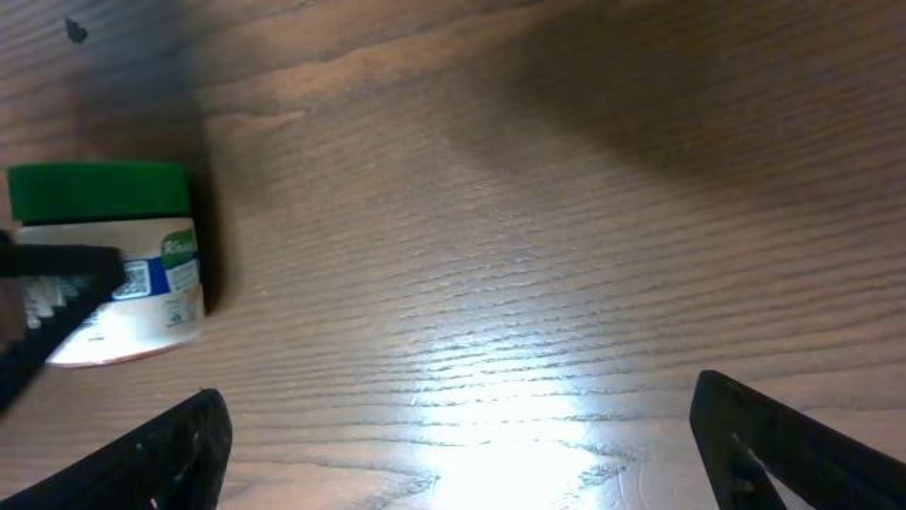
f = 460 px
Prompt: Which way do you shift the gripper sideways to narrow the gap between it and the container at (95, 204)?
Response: left

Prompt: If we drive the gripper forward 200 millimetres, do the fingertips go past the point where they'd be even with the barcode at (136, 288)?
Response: Yes

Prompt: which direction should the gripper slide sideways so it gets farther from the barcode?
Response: right

